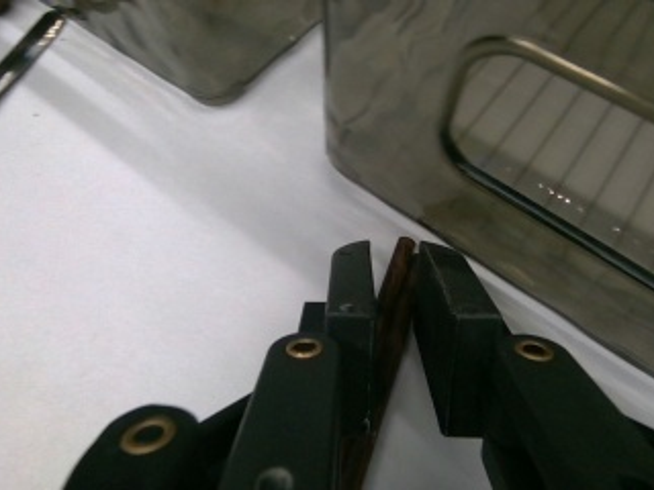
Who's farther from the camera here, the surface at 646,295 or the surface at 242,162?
surface at 242,162
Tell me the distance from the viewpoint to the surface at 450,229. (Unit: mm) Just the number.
111
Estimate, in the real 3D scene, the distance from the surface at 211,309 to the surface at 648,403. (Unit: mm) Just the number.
107
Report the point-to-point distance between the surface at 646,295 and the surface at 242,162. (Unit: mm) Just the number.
106
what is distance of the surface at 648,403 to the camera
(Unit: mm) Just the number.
99
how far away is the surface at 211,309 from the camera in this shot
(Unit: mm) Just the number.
113
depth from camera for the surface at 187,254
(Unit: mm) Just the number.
120
